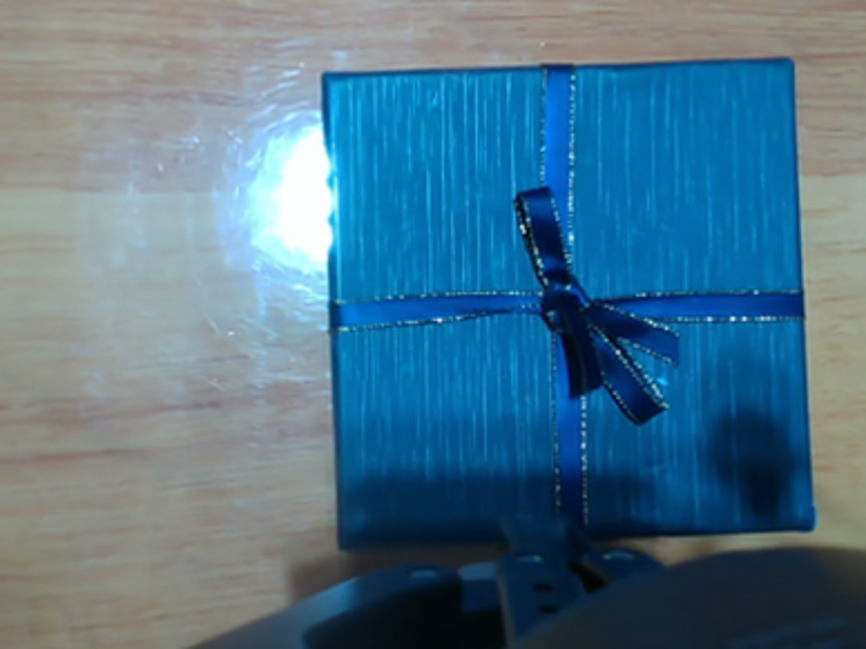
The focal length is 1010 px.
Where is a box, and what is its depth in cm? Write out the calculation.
Location: (565, 221)
Edge pixels: (332, 311), (800, 293)
Size in pixels = √((800 - 332)² + (311 - 293)²) = 468 px
True size ≈ 14.8 cm
Depth = focal length × true size / size in pixels = 1010 × 14.8 / 468 = 31.9 cm
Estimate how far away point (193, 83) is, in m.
0.392
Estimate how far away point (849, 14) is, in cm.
40.3
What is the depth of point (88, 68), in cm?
39.1
